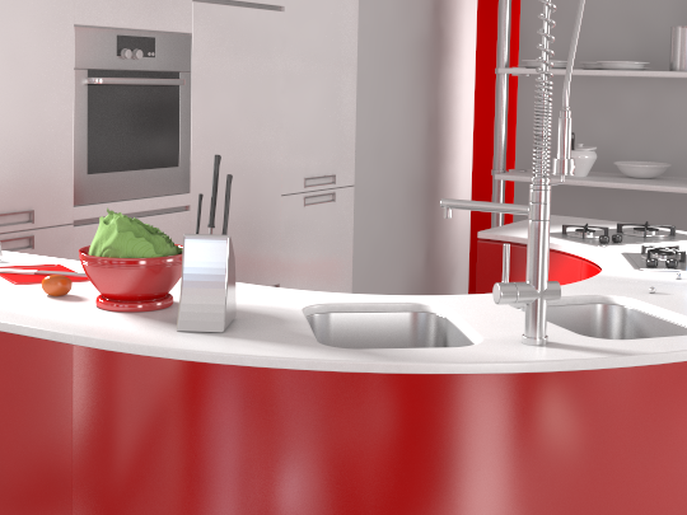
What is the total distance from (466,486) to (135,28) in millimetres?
2449

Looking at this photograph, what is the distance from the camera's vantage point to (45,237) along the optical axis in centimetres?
368

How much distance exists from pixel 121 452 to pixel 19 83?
1.76 meters

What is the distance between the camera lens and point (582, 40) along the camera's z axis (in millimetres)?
5648

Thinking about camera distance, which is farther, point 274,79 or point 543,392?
point 274,79

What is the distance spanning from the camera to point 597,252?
3259 mm

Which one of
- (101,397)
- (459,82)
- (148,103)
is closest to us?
(101,397)

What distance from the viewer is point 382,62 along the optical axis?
540 cm

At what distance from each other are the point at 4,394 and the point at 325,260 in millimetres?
2955

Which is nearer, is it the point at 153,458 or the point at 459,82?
the point at 153,458

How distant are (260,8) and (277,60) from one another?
24 cm

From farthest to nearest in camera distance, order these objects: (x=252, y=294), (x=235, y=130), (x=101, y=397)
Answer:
(x=235, y=130), (x=252, y=294), (x=101, y=397)

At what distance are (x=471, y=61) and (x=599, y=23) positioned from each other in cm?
89

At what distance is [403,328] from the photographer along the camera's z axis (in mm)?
2492

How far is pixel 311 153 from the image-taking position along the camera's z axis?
4.95 m

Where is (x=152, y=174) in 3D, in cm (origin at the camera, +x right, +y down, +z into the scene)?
(-69, -30, 408)

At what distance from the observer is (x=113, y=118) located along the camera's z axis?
3.89 meters

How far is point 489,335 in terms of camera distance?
86.0 inches

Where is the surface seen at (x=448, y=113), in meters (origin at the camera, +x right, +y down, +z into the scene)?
(0.57, -0.78, 6.07)

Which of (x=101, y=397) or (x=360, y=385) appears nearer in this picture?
(x=360, y=385)

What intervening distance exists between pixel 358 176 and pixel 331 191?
241 millimetres

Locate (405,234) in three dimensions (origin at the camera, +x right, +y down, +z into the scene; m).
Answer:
(0.32, -0.12, 5.78)

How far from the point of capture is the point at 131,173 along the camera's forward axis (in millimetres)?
3995
